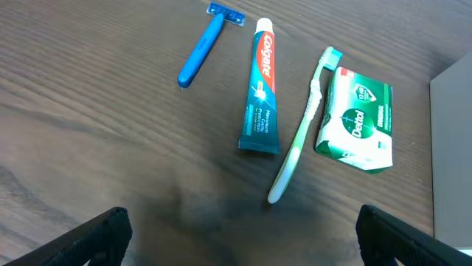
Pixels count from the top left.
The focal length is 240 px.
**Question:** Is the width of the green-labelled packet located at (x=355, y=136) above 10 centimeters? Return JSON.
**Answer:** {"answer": false}

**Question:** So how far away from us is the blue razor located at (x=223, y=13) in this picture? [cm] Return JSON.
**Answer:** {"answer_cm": 25.7}

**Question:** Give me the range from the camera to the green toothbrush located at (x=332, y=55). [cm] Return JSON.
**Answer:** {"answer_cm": 25.4}

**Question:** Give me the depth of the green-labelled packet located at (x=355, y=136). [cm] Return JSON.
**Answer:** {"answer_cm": 18.7}

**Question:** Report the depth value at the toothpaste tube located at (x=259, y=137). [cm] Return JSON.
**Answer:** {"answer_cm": 19.4}

